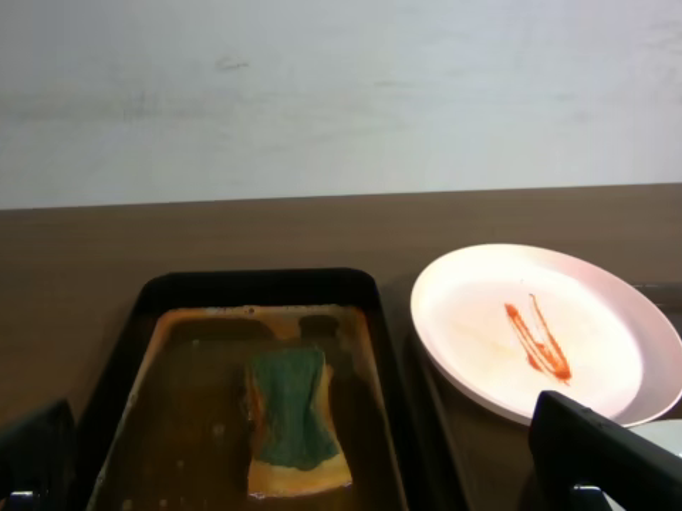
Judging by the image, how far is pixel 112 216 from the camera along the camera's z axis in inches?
22.40

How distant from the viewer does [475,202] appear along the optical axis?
2.045ft

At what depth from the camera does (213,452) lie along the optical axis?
27.3 centimetres

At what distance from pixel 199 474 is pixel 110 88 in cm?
46.4

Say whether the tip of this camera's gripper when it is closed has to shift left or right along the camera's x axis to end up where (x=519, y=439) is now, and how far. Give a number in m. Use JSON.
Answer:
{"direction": "right", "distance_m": 0.119}

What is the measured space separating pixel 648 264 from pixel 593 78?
0.847 ft

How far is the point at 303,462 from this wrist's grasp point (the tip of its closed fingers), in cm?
17.5

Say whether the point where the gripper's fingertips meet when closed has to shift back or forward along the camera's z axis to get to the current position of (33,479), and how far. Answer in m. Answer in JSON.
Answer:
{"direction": "back", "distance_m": 0.020}

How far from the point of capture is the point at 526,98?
60.4 centimetres

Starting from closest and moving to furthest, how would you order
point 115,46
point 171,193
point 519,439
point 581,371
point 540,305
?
point 519,439, point 581,371, point 540,305, point 115,46, point 171,193

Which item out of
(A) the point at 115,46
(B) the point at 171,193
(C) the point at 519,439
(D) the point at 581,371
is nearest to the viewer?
(C) the point at 519,439

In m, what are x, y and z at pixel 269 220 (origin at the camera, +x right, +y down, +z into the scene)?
(-0.089, -0.043, 0.563)

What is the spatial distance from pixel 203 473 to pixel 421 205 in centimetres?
44.0

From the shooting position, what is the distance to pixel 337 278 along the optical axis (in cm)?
38.7

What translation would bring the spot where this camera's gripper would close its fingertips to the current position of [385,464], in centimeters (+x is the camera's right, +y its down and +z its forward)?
(3.4, 8.8, 17.6)

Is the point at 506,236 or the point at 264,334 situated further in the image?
the point at 506,236

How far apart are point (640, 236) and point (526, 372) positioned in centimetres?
31.0

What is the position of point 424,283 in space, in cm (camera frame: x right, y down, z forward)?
(6.7, 2.3, 38.3)

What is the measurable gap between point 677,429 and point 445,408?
0.427ft

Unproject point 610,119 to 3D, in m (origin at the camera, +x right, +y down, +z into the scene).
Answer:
(0.355, -0.180, 0.634)

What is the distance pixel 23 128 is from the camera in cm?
53.5

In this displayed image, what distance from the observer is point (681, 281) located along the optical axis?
462 millimetres

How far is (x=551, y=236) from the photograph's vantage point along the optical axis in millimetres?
541

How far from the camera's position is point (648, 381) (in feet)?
1.077

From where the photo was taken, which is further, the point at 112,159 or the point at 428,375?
the point at 112,159

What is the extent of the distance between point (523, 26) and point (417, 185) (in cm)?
22.4

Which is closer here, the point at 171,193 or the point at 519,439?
the point at 519,439
